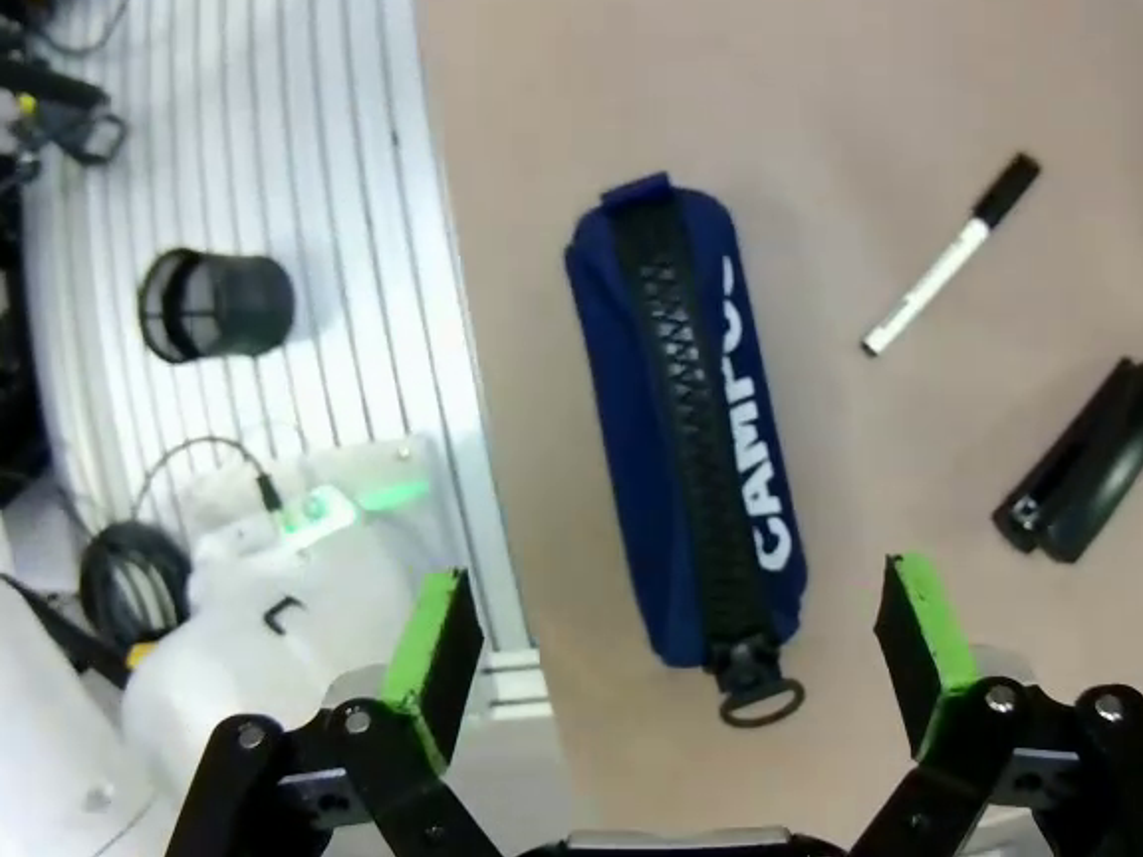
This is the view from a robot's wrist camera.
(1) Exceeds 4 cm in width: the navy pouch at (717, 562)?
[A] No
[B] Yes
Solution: B
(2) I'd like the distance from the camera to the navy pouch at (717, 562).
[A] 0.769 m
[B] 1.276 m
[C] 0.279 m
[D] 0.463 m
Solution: C
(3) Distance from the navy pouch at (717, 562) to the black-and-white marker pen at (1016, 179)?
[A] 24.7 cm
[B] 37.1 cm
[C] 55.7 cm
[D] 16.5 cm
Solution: A
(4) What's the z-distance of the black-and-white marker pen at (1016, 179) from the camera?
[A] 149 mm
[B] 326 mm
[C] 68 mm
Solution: B
